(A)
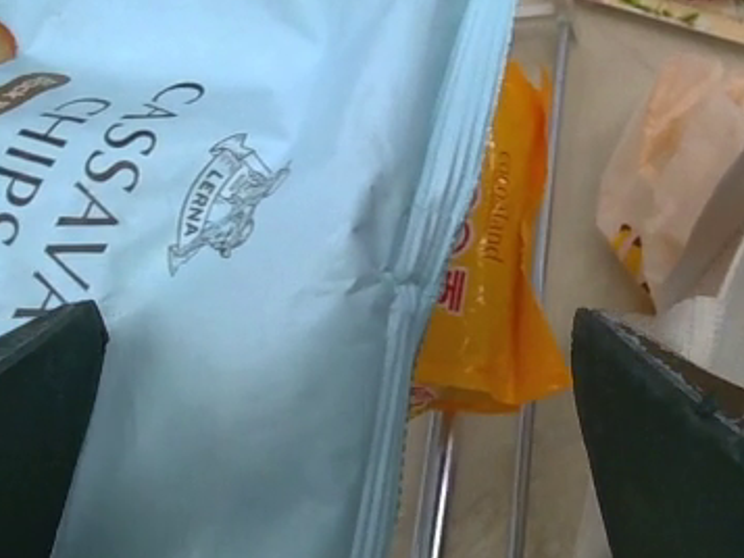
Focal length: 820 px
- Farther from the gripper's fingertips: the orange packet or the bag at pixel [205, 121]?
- the orange packet
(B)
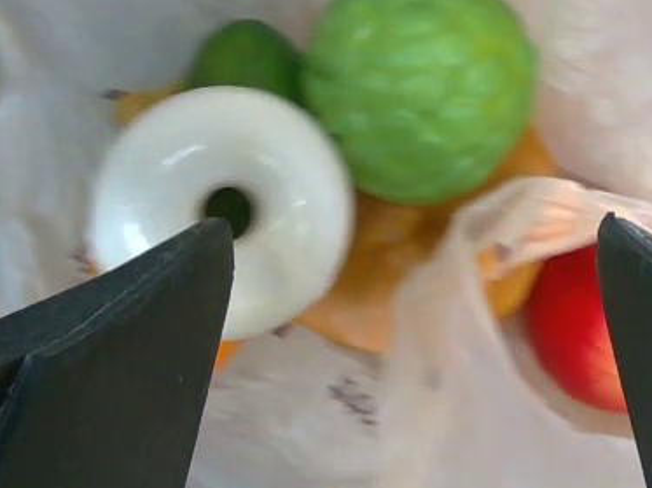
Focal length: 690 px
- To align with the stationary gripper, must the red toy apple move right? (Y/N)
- N
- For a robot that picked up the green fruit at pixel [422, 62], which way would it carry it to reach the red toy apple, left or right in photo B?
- right
